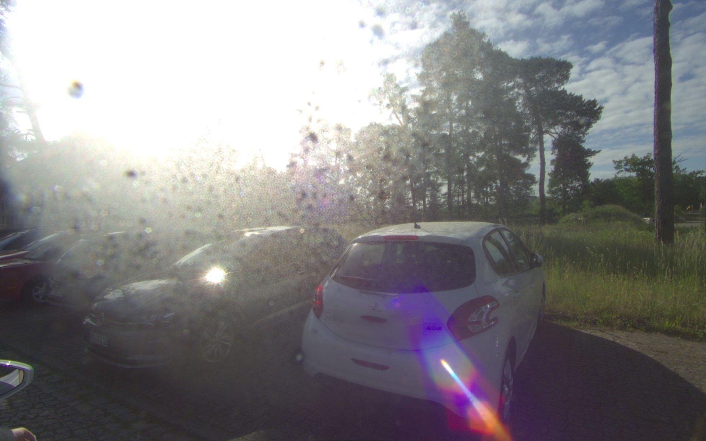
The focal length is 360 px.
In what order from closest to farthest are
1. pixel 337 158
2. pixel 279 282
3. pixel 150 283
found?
1. pixel 150 283
2. pixel 279 282
3. pixel 337 158

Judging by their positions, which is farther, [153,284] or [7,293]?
[7,293]

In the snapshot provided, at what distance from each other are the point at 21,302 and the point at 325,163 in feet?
176

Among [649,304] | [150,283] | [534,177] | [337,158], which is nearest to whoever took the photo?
[150,283]

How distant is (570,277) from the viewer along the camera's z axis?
21.7ft

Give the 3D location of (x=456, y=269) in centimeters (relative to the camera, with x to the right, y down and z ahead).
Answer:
(74, 29, 259)

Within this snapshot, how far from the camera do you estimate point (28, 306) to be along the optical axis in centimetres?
704

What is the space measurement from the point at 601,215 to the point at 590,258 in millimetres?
58130

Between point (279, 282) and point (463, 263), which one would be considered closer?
point (463, 263)

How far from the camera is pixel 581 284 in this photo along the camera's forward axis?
6.14 m

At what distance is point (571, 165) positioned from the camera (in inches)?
1530

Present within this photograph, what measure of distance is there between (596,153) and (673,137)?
32.3m

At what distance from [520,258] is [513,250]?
22 cm

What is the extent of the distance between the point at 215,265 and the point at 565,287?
5507 millimetres

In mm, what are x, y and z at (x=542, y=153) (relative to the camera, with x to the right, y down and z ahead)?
(21351, -7957, 40746)

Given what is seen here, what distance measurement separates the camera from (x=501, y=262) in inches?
115

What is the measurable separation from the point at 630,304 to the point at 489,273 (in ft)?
12.6

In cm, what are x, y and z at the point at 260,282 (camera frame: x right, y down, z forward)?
(-114, 65, 442)

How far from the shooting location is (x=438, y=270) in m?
2.77

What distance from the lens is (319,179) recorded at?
64.0 meters

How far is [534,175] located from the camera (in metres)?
48.9

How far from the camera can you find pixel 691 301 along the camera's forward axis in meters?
5.12

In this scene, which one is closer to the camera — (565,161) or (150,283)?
(150,283)
